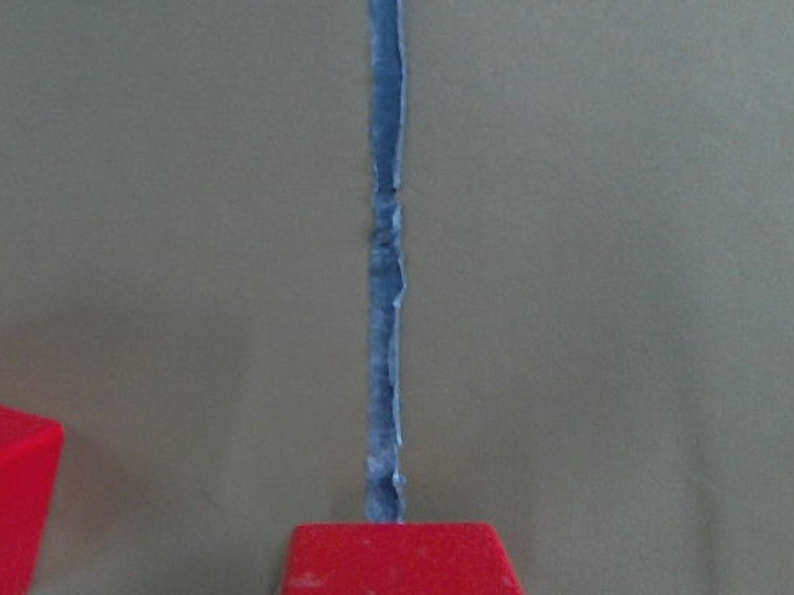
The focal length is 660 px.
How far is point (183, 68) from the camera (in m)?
0.172
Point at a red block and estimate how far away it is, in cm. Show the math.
Position in the image: (361, 582)
Edge pixels: (284, 582), (517, 582)
Apparent span = 517 - 284 = 233 px
Actual span ≈ 4.5 cm
Depth = focal length · actual span / apparent span = 660 · 4.5 / 233 = 12.7 cm
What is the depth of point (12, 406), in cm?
17.9
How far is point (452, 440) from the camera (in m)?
0.170
